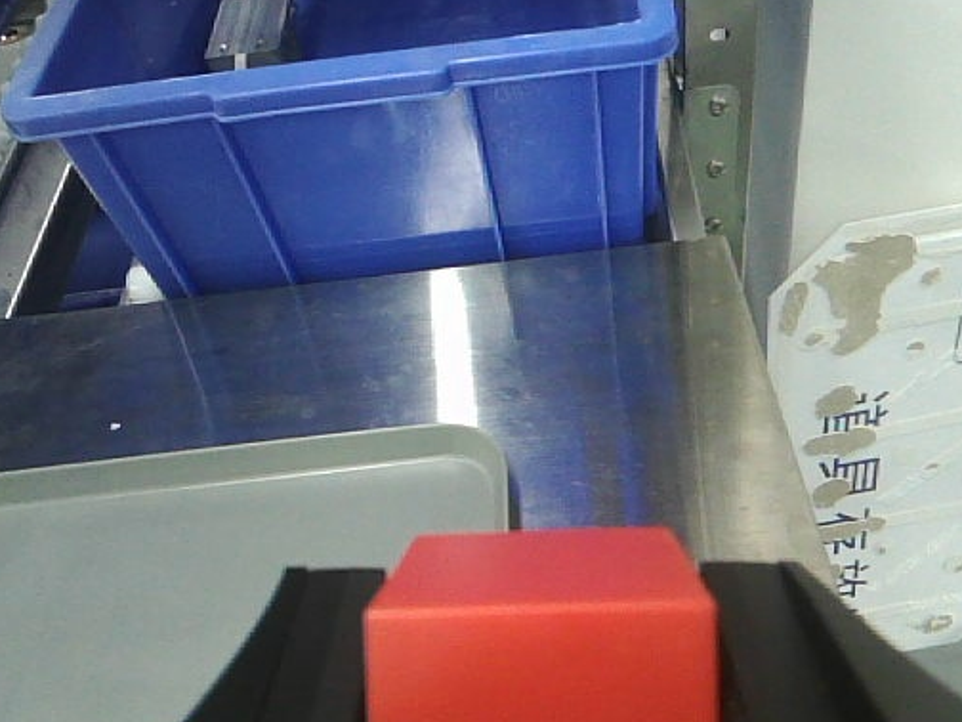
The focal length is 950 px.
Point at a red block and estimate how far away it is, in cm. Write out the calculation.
Pixel: (543, 663)
Opposite edges: (370, 698), (717, 695)
Span in pixels = √((717 − 370)² + (698 − 695)²) = 347 px
True span ≈ 3.4 cm
Depth = focal length × true span / span in pixels = 950 × 3.4 / 347 = 9.3 cm
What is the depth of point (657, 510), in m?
0.413
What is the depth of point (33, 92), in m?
0.490
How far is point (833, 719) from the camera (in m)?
0.089
